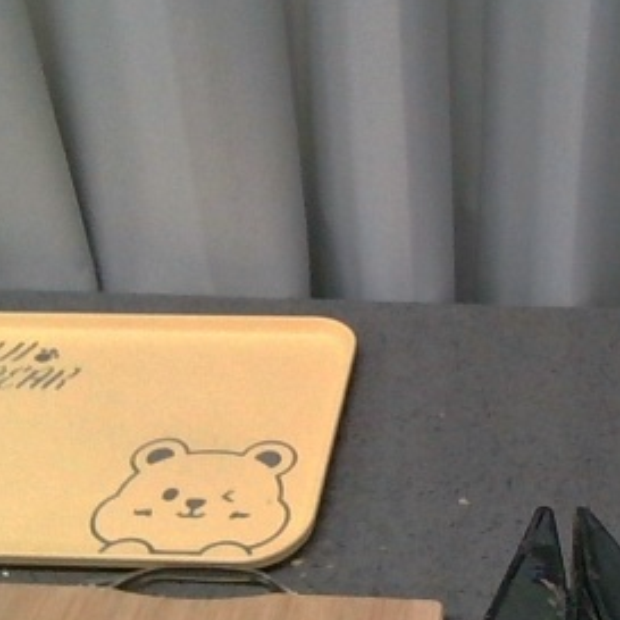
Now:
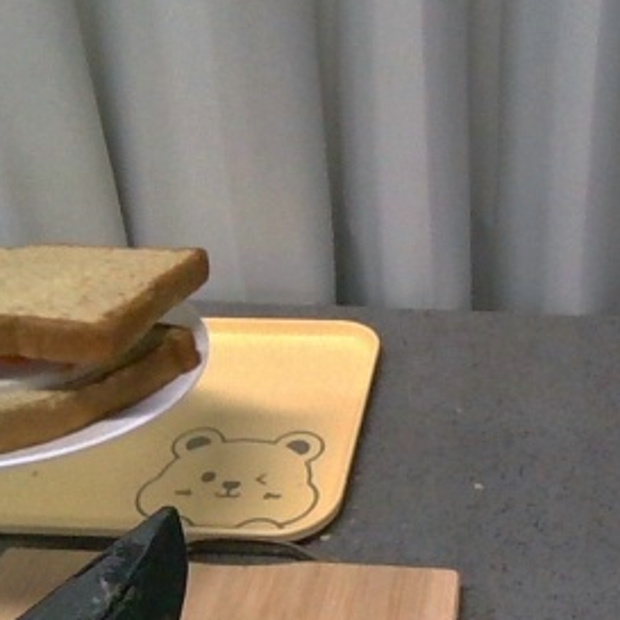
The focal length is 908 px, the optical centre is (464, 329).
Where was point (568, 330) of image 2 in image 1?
[558, 324]
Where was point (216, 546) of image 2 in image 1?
[178, 575]
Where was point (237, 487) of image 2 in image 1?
[201, 505]
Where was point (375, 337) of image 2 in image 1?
[351, 334]
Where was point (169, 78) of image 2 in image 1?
[123, 57]
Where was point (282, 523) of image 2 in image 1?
[250, 547]
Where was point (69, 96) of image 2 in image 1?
[15, 78]
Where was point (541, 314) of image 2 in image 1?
[529, 307]
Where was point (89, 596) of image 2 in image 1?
on the gripper
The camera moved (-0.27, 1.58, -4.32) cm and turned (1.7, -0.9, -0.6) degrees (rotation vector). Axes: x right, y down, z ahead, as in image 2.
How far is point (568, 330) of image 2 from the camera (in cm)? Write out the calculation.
Match in image 1: (558, 324)
Lens distortion: small
Corrected for the turn = (558, 324) rotated by (-1.7, 0.9, 0.6) degrees = (572, 352)
Parallax in y = 352 - 330 = 22 px
Pixels from centre = 352 - 329 = 23 px
Depth = (focal length * move down - pixels from centre * move ahead) / parallax = (908 * 1.58 - 23 * (-4.32)) / 22 = (1434.64 - (-99.36)) / 22 = 1534 / 22 = 69.7 cm
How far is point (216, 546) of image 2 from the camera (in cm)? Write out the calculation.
Match in image 1: (178, 575)
Lens distortion: small
Corrected for the turn = (178, 575) rotated by (-1.7, 0.9, 0.6) degrees = (189, 600)
Parallax in y = 600 - 546 = 54 px
Pixels from centre = 600 - 329 = 271 px
Depth = (focal length * move down - pixels from centre * move ahead) / parallax = (908 * 1.58 - 271 * (-4.32)) / 54 = (1434.64 - (-1170.72)) / 54 = 2605.36 / 54 = 48.2 cm
